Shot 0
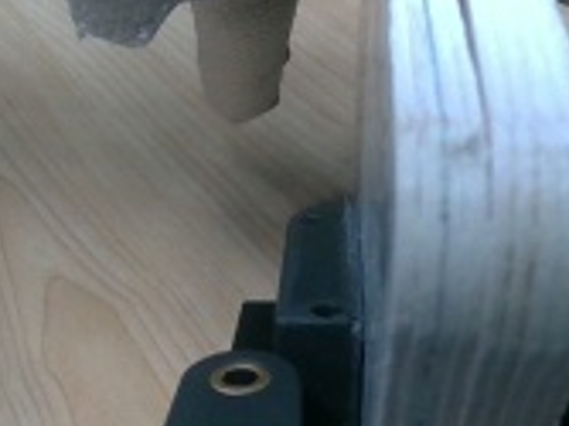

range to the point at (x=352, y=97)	27.3 cm
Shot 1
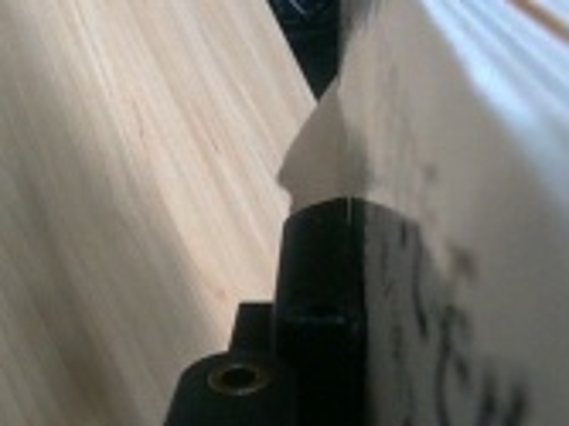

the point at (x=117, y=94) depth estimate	33.6 cm
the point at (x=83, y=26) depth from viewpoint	33.8 cm
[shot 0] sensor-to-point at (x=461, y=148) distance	4.8 cm
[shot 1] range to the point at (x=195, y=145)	37.6 cm
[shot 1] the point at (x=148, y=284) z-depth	29.0 cm
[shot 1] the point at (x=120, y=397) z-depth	24.9 cm
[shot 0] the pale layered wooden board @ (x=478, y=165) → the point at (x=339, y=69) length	24.7 cm
